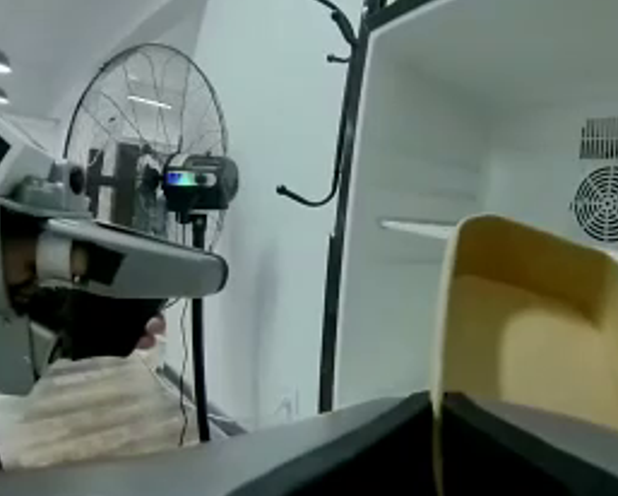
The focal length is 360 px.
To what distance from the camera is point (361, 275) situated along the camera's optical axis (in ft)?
1.237

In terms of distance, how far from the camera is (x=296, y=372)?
1.186m

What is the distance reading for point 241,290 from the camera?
141.9cm

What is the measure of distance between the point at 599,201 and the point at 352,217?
26.1 centimetres

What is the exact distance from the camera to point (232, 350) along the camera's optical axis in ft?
4.931

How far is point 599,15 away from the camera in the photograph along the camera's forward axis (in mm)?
182

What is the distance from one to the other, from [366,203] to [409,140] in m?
0.088

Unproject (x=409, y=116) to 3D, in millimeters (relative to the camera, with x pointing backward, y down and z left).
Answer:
(-370, -144, -104)

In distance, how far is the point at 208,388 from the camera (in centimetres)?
171.3

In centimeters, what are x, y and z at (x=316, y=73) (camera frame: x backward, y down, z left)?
(-111.0, -55.2, -0.1)

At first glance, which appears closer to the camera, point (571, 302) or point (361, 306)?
point (571, 302)

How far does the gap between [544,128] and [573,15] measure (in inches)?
7.19

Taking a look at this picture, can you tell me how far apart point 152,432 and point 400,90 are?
1800mm

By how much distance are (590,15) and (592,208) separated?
0.651 ft

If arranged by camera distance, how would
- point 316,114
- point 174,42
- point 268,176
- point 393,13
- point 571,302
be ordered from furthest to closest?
point 174,42, point 268,176, point 316,114, point 393,13, point 571,302

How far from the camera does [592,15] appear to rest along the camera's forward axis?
186 mm

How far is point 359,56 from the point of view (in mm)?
358

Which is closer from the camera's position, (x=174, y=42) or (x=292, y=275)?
(x=292, y=275)

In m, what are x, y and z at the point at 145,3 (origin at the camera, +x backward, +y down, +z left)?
(-2.428, -1.720, 1.317)

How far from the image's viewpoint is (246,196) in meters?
1.389

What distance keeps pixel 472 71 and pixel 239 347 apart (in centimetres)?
133.2

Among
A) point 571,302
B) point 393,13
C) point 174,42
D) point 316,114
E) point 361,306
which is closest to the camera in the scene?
point 571,302
